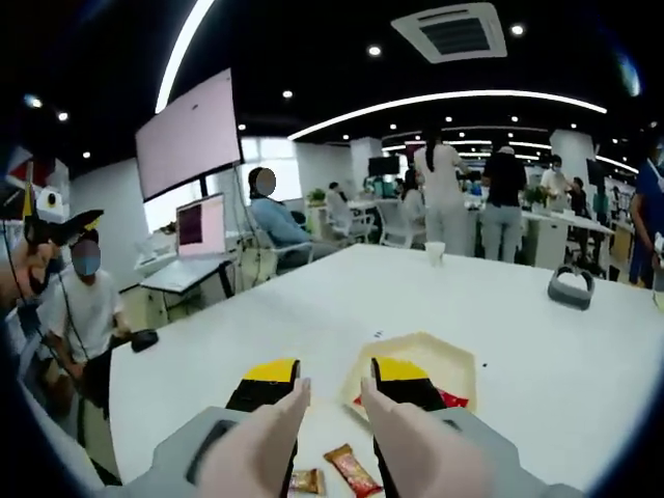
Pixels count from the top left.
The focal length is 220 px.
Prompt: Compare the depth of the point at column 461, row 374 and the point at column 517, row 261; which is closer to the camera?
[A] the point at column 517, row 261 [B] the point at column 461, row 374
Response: [B]

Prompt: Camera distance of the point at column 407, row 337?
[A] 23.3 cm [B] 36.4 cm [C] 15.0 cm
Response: [B]

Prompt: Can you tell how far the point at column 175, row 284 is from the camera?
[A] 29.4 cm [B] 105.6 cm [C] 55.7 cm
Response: [C]

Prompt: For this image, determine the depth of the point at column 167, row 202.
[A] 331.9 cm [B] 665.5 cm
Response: [A]

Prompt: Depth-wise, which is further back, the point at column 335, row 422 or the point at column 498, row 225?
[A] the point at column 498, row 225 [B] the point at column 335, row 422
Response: [A]

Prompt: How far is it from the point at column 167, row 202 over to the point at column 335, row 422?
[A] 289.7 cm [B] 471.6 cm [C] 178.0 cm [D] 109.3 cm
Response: [B]

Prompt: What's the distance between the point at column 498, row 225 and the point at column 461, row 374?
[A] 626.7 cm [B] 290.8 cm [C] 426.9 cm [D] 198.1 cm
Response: [D]

